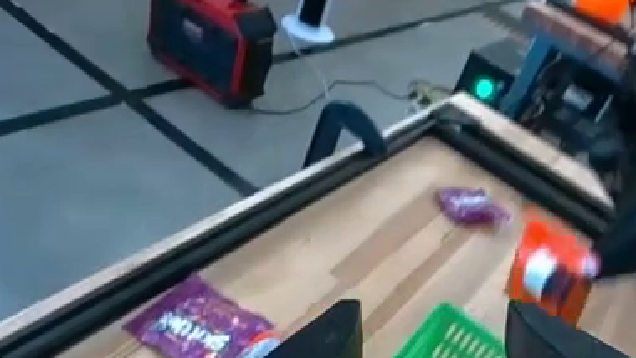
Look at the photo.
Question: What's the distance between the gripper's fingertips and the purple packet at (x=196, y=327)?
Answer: 0.332 m

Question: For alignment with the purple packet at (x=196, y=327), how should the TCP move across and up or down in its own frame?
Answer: left by 0.155 m and down by 0.146 m

